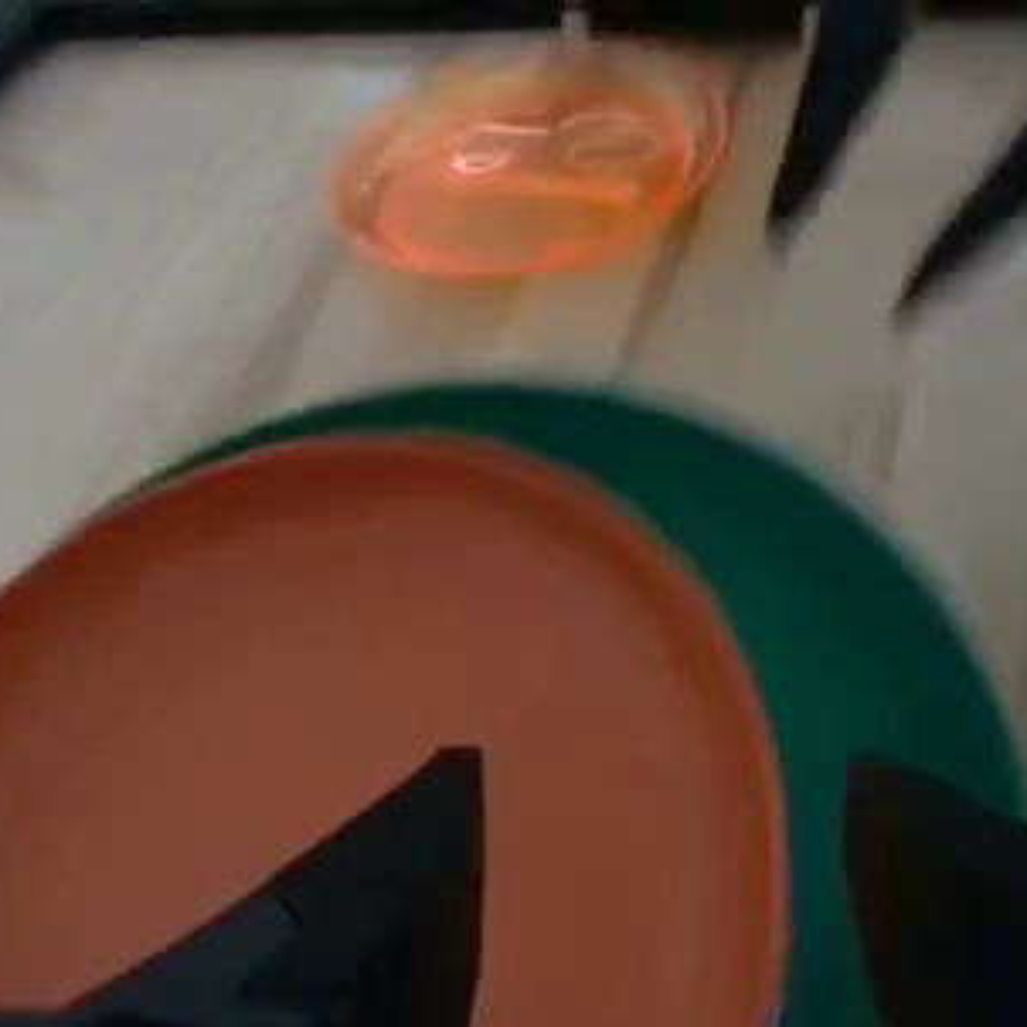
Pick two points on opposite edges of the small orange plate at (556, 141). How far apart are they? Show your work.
Physical size ≈ 15.7 cm
Opposite edges: (333, 194), (725, 128)
Size in the image = √((725 − 333)² + (194 − 128)²) = 398 px
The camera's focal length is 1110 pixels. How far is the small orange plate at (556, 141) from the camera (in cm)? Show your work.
Distance from the camera = focal length × physical size / size in the image = 1110 × 15.7 / 398 = 43.8 cm
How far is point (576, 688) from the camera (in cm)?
20.8
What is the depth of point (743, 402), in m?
0.333
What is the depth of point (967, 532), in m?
0.290
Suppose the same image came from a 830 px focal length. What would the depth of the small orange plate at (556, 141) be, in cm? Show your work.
Distance from the camera = focal length × physical size / size in the image = 830 × 15.7 / 398 = 32.7 cm
